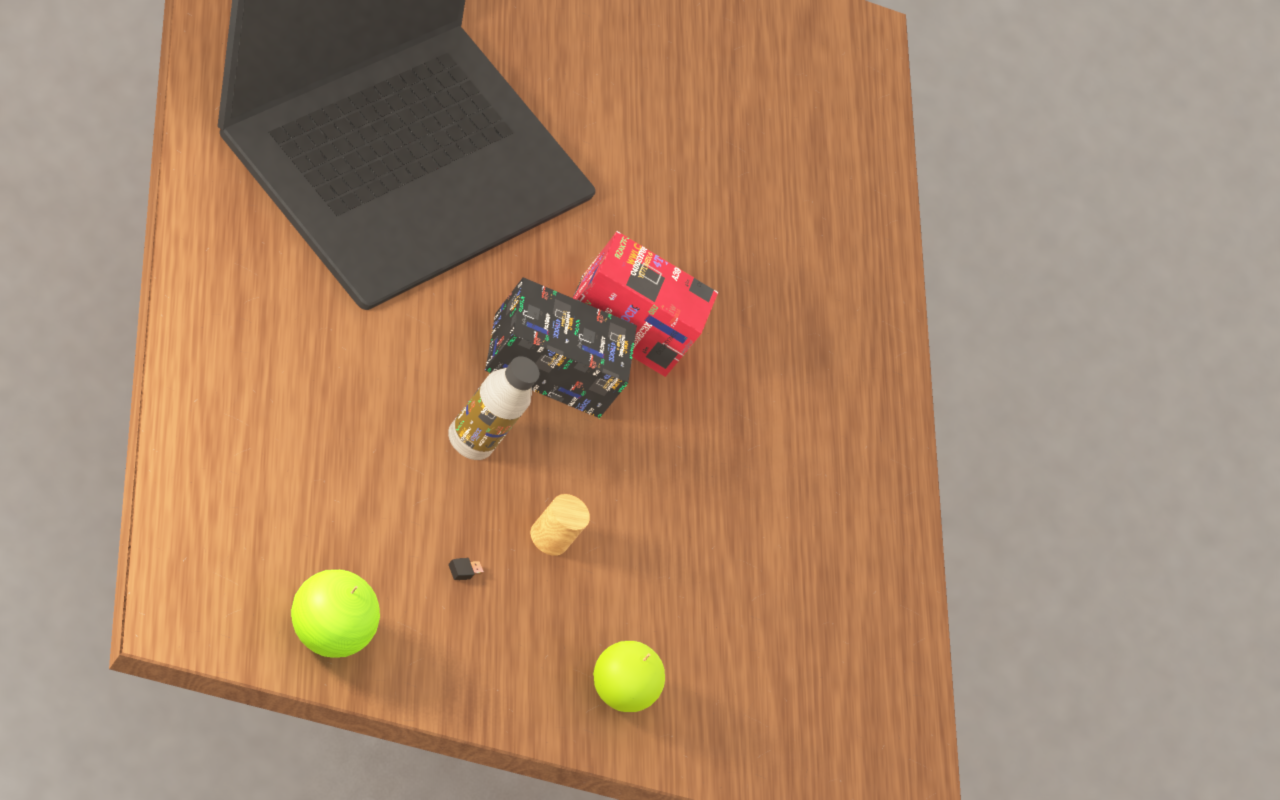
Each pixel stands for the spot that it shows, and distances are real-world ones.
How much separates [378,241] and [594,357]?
24.4 cm

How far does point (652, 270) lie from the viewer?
397.5cm

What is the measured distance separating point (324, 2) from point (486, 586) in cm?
62.1

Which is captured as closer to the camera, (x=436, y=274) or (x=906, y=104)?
(x=436, y=274)

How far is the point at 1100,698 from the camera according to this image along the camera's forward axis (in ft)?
16.220

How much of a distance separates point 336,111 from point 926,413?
697mm

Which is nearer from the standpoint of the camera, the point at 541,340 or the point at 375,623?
the point at 375,623

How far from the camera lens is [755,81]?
4329 mm

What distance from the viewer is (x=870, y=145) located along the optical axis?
14.296 feet

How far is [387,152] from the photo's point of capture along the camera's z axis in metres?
3.993

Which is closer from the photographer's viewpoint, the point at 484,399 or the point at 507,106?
the point at 484,399

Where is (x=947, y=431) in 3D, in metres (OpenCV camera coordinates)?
(0.393, 0.040, 5.085)

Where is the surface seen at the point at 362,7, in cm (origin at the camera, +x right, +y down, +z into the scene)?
(-27.9, -39.4, 399.2)

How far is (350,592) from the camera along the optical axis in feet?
11.737

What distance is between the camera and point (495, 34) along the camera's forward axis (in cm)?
418.1

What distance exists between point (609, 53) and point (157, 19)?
0.825 metres

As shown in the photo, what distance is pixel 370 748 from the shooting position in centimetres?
438.0
